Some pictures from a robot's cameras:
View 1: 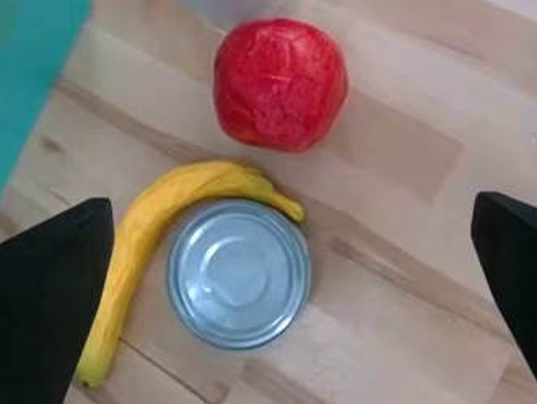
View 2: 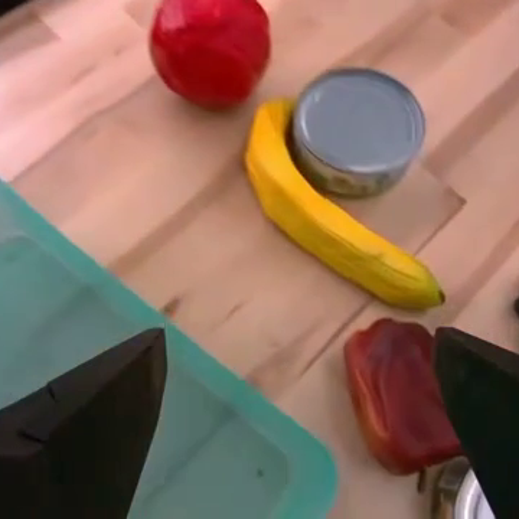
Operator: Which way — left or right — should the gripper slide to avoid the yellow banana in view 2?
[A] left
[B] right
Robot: A
